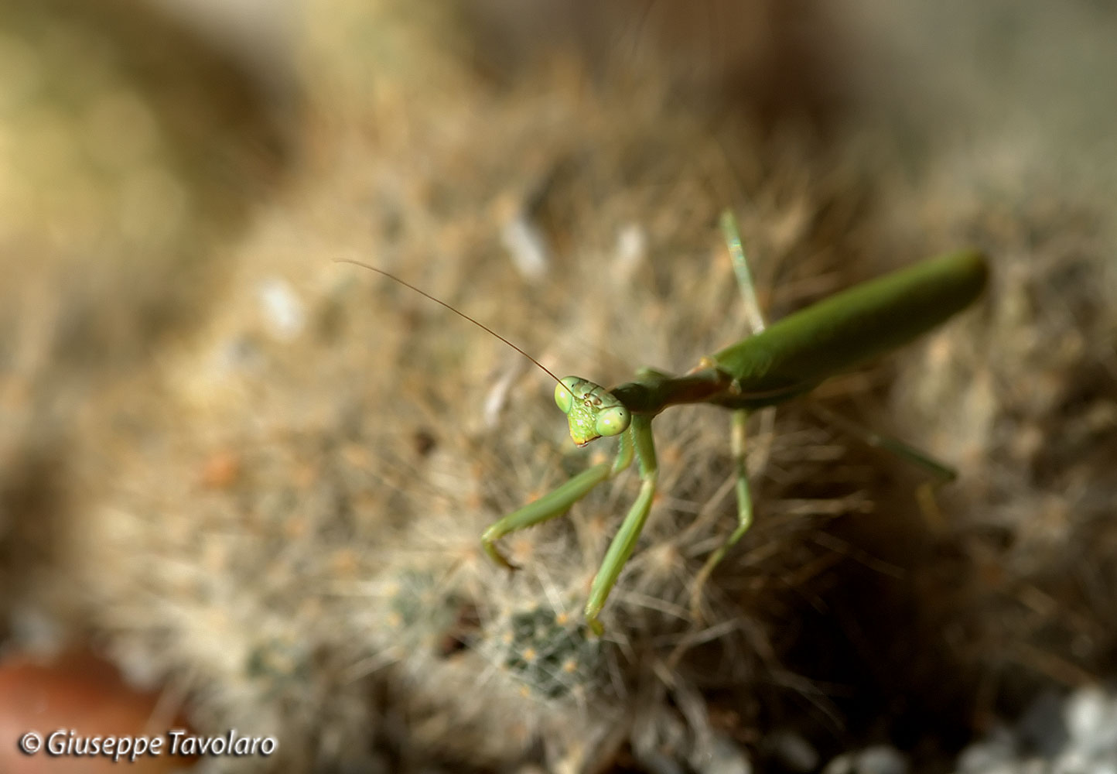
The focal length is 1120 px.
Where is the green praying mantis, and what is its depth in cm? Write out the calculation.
Pixel: (739, 390)
Endpoints: (483, 533), (984, 256)
Span in pixels = √((984 - 483)² + (533 - 256)²) = 572 px
Real span ≈ 5.2 cm
Distance from the camera = focal length · real span / span in pixels = 1120 · 5.2 / 572 = 10.2 cm
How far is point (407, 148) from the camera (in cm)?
14.2
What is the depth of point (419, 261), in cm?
12.7
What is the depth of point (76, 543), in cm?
13.9
